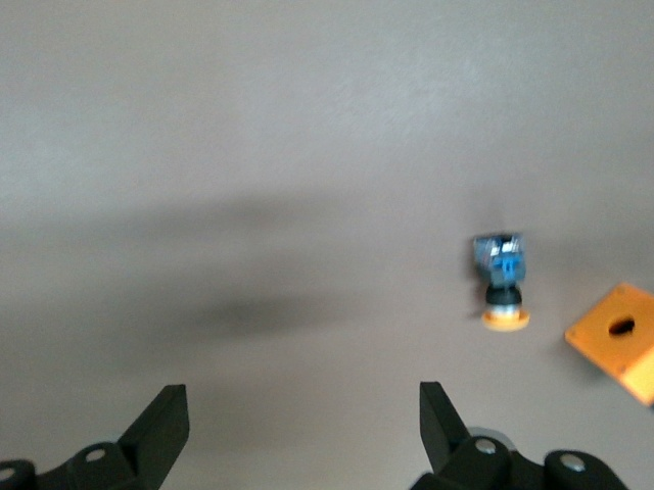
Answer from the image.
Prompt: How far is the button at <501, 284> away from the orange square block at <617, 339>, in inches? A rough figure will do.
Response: About 4 inches, straight-line.

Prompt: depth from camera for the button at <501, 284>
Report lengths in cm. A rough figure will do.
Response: Somewhere near 33 centimetres.

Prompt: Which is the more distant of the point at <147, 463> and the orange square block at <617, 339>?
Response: The orange square block at <617, 339> sits farther back.

